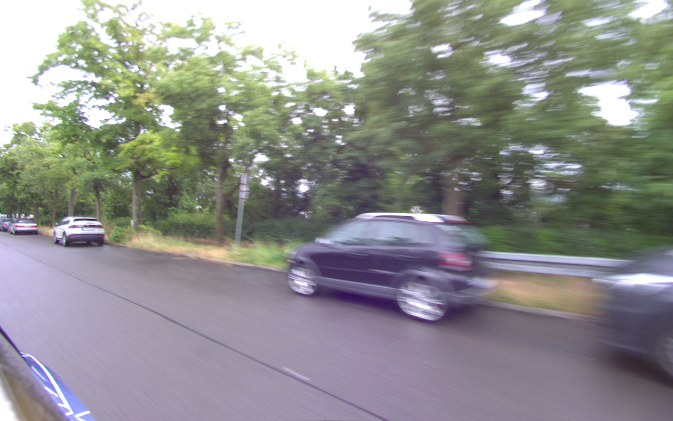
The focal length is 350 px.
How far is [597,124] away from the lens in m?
5.04

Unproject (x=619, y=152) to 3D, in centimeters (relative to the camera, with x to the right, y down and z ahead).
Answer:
(735, -142, 893)

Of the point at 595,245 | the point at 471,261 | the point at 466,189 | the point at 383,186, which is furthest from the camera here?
the point at 383,186

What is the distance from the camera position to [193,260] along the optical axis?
12.4 m

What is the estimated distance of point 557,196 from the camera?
37.6 feet

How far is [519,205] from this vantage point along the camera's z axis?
1202 cm

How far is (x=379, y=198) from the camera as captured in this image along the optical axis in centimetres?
1362

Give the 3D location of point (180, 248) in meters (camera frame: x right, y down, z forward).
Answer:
(-6.34, 1.60, 14.66)

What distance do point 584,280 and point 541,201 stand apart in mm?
6581

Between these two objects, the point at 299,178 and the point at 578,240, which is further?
the point at 299,178

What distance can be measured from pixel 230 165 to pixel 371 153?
5.89 meters

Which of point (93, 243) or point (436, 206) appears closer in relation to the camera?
point (436, 206)

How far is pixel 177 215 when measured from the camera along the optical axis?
26.4 metres

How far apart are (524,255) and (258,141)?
8626 millimetres

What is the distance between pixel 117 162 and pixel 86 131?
2.09 m

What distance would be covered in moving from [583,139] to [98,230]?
819 inches

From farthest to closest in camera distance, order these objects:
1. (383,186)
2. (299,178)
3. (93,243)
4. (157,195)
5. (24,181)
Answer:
(24,181) > (157,195) > (93,243) > (299,178) > (383,186)

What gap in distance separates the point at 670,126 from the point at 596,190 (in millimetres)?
1959

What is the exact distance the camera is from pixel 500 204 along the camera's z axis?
1315 cm

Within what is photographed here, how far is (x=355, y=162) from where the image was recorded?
45.5ft

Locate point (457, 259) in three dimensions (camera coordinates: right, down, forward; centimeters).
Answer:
(171, 65, 472)

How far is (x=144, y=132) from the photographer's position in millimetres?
19986

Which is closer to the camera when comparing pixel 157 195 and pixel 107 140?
pixel 107 140
